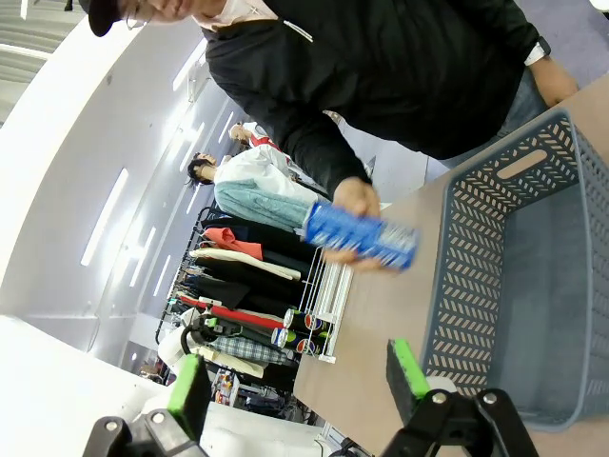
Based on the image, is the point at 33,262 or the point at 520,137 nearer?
the point at 520,137

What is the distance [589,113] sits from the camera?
13.76 inches

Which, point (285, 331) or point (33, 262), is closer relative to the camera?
point (285, 331)

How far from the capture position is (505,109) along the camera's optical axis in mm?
586

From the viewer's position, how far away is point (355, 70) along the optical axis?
547 millimetres

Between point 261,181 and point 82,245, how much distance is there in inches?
82.15

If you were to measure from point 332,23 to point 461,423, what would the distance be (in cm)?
58.3

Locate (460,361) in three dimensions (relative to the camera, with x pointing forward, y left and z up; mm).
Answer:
(392, -199, -162)

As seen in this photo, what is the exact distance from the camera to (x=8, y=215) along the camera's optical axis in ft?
5.816

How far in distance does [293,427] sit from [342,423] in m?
1.475

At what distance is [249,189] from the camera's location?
2.275 meters

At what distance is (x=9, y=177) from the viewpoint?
170.0 centimetres

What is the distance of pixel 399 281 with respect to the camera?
29.07 inches

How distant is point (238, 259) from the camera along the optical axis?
6.285 feet

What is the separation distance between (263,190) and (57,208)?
1.855 m

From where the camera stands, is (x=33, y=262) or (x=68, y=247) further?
(x=68, y=247)

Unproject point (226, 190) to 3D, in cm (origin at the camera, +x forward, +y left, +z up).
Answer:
(227.0, 52.7, 29.9)
